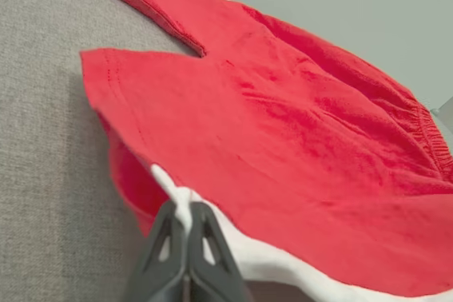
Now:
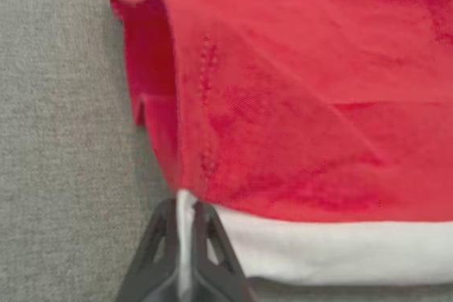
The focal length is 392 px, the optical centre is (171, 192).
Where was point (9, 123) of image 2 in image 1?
out of view
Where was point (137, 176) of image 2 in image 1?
[58, 247]
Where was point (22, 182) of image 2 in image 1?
out of view
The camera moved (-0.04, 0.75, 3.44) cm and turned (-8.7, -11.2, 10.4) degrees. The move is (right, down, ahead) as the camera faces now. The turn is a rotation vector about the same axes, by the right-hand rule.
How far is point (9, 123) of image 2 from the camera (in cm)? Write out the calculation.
Match in image 1: out of view, so can't triangulate
Depth: about 11.9 cm
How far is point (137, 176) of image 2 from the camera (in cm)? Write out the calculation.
Match in image 1: (58, 247)
Lens distortion: small
Corrected for the turn = (58, 247) rotated by (8.7, 11.2, -10.4) degrees = (144, 198)
Disparity in y = 198 - 176 = 22 px
Pixels from centre = 198 - 192 = 6 px
Depth = (focal length * move down - pixels from centre * move ahead) / disparity = (392 * 0.75 - 6 * 3.44) / 22 = (294 - 20.64) / 22 = 273.36 / 22 = 12.4 cm
